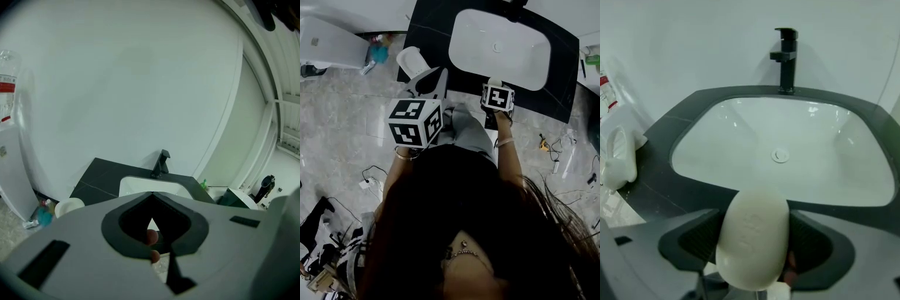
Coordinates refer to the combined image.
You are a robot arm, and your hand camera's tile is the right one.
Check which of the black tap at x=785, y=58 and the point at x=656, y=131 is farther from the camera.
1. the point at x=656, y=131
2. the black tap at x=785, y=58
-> 1
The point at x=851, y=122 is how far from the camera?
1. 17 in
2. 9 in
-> 2
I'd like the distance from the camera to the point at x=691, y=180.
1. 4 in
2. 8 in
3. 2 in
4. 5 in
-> 4
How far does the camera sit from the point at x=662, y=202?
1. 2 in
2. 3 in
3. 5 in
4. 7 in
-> 3
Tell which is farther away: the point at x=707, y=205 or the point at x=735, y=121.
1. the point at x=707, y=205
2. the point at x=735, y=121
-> 2
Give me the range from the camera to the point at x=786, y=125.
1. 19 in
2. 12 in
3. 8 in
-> 2
